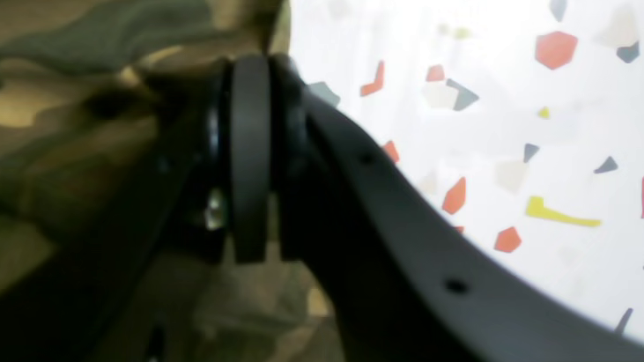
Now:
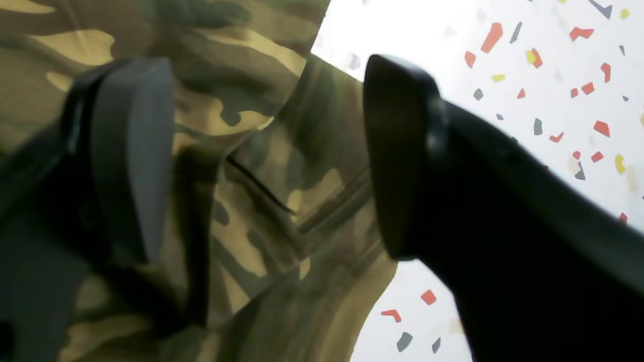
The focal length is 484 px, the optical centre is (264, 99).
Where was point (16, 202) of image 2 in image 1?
on the gripper
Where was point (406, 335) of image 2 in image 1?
out of view
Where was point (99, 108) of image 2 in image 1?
on the gripper
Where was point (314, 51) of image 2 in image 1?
out of view
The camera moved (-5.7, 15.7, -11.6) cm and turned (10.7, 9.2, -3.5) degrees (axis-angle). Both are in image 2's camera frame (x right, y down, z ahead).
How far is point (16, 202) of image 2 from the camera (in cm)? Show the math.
In image 1: it moves with the camera, so can't triangulate
Estimated depth ≈ 7.1 cm
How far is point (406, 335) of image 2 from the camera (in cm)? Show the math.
In image 1: out of view, so can't triangulate
Estimated depth ≈ 24.9 cm
